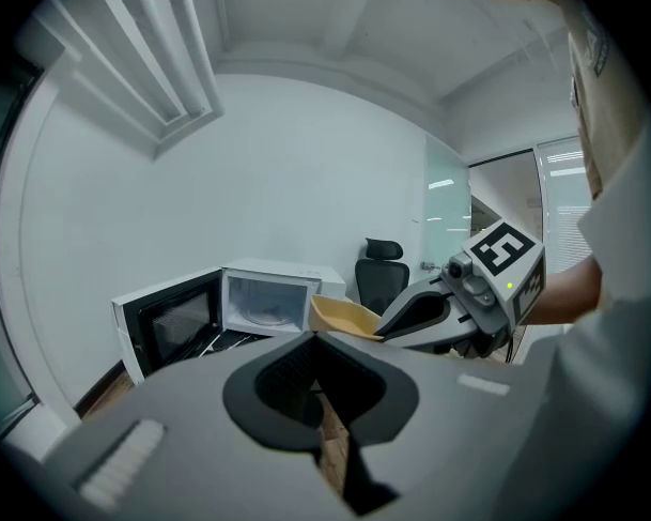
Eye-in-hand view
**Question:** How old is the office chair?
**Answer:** Can't tell from the photo.

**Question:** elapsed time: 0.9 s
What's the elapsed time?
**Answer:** 0.9 s

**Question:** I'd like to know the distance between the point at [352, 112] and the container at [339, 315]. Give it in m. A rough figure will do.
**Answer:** 1.7

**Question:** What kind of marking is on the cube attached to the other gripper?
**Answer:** A black-and-white square fiducial-style marker.

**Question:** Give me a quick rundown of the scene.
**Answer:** A white-walled room seen through a fisheye camera, with a white microwave standing with its door open. Someone on the right is using a second hand-held gripper, which is at a yellow tray or bowl in front of the microwave. An office chair and glass panels are in the background.

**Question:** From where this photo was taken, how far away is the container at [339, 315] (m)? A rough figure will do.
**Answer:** 0.3

